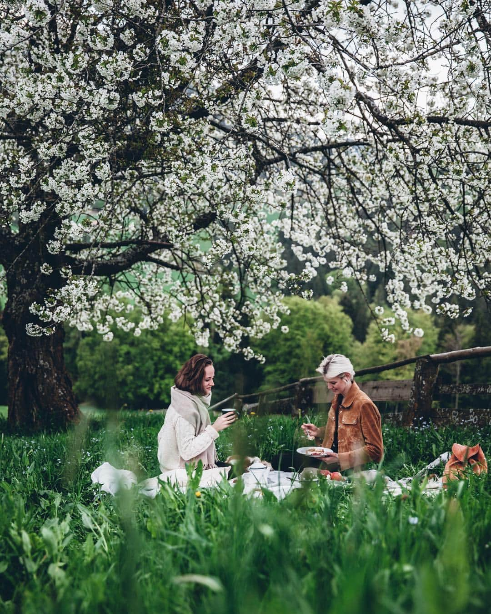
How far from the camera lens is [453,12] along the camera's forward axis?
5.25 metres

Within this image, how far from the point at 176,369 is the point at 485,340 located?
24064 millimetres

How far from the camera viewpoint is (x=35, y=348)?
7.98 meters

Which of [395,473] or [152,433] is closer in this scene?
[395,473]

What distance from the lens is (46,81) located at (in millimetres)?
5281

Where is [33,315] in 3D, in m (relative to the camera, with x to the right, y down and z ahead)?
(-3.19, 0.12, 7.91)

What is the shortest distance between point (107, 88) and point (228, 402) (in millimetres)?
9894

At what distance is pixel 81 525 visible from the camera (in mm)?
3307

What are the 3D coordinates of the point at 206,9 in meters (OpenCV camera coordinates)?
(-0.41, -3.14, 5.55)

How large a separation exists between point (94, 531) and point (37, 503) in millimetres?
1161

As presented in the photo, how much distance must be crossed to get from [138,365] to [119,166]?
1376 inches

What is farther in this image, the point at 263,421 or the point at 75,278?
the point at 75,278

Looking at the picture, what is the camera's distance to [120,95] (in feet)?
18.9

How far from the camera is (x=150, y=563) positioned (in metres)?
2.01

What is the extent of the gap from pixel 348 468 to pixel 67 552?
241 centimetres

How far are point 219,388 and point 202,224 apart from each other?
1642 inches

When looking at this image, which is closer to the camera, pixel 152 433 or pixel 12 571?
pixel 12 571

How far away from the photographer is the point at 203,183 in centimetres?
567

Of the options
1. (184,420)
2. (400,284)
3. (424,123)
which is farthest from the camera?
(400,284)

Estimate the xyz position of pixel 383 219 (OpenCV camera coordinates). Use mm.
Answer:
(2321, -1471, 8805)

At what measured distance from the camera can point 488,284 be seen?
7.18m

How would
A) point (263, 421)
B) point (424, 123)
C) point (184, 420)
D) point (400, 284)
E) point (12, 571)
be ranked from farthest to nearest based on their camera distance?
point (400, 284), point (424, 123), point (184, 420), point (12, 571), point (263, 421)

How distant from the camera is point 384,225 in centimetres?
866
